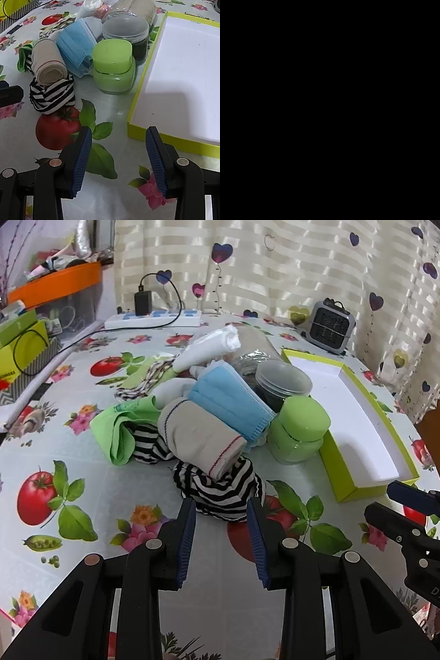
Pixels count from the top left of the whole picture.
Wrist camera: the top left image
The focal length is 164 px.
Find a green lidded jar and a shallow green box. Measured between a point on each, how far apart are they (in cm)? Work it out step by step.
Green lidded jar: pixel (114, 68), depth ≈ 18.6 cm
Shallow green box: pixel (187, 145), depth ≈ 15.0 cm
Gap across the image ≈ 11.1 cm
Depth gap = 18.6 - 15.0 = 3.6 cm
Distance = sqrt(gap across the image^2 + depth gap^2) = sqrt(11.1^2 + 3.6^2) = 11.7 cm
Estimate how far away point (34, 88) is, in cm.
20.7
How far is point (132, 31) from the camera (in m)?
0.22
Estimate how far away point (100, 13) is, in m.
0.27
